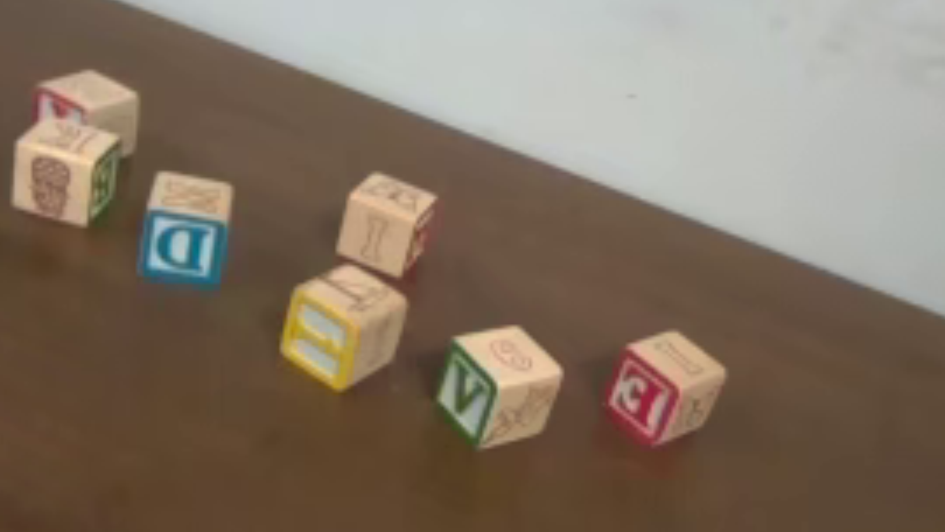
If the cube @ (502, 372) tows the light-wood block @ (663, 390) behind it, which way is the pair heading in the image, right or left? left
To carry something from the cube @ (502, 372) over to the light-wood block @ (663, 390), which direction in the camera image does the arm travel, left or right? right
